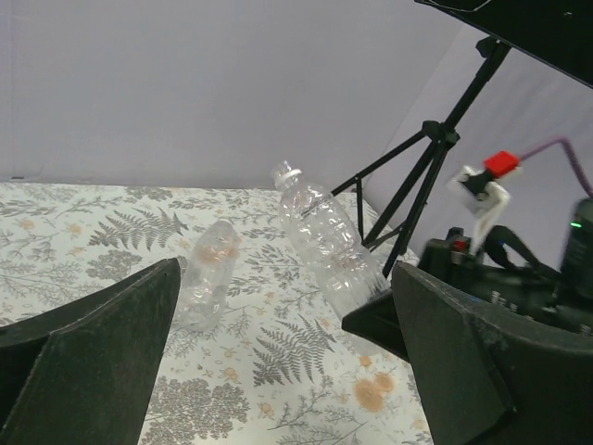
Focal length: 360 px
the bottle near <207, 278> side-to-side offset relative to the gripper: 12.2 cm left.
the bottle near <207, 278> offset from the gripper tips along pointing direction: 20.4 cm.
